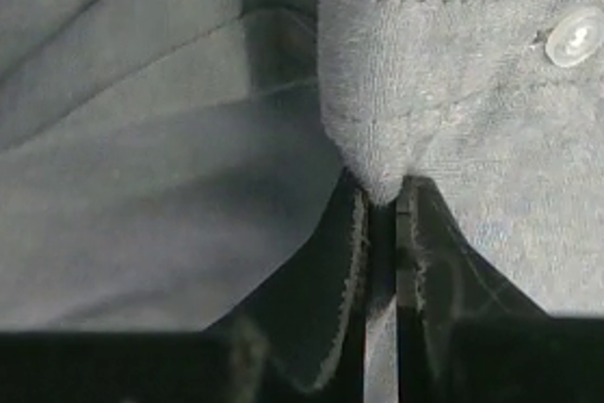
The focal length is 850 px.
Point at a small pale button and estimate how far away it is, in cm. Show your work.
Location: (579, 40)
Opposite edges: (551, 62), (600, 13)
Size in the image = sqrt((600 - 551)^2 + (62 - 13)^2) = 69 px
Physical size: about 1.3 cm
Depth = focal length * physical size / size in the image = 850 * 1.3 / 69 = 16.0 cm
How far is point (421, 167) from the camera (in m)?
0.15
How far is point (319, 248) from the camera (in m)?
0.11
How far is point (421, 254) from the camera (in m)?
0.10
